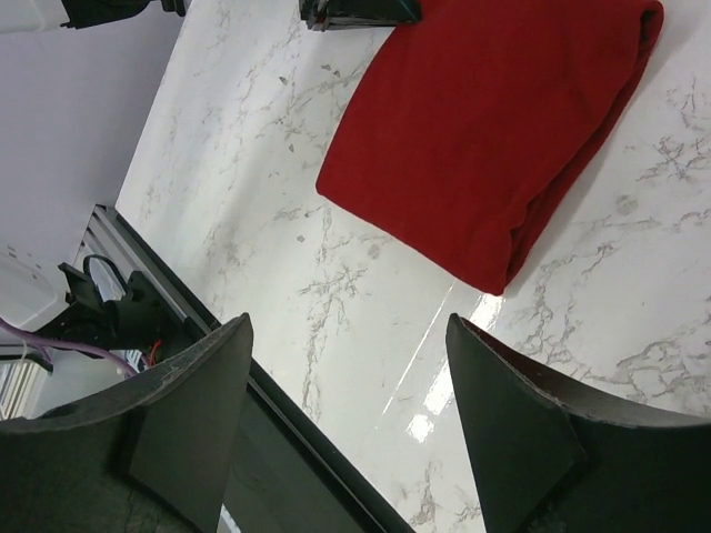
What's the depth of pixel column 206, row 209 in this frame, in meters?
0.555 meters.
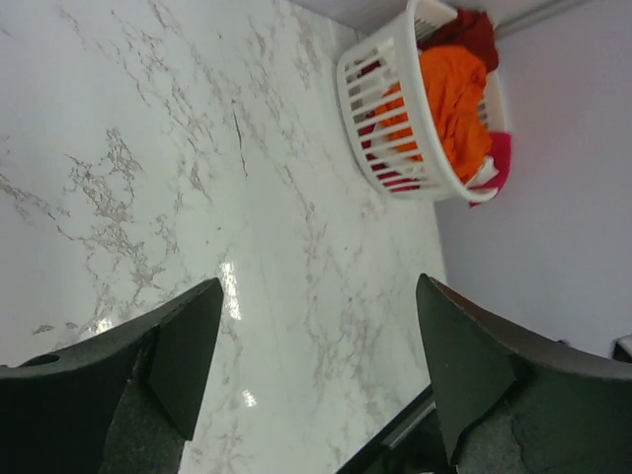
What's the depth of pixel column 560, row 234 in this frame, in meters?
0.776 meters.
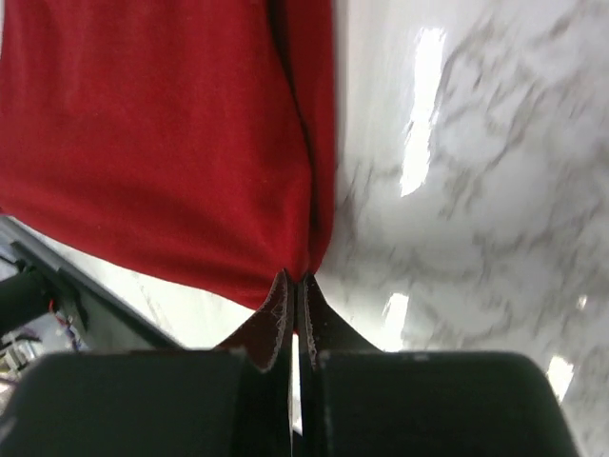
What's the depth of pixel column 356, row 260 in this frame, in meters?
0.144 meters.
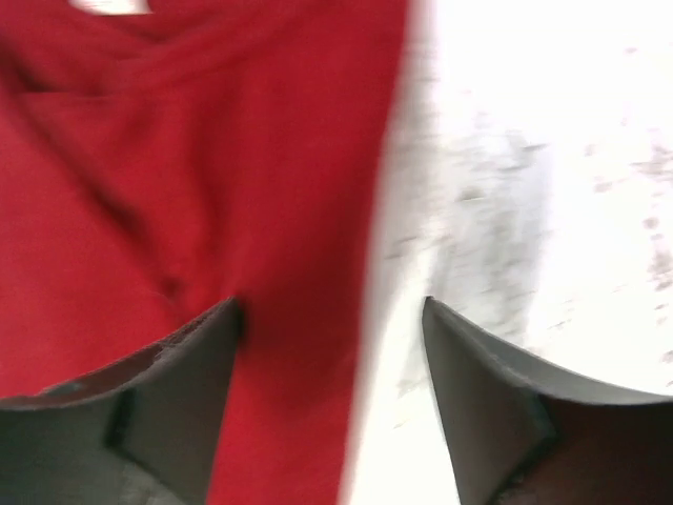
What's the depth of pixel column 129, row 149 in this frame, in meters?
0.156 meters.
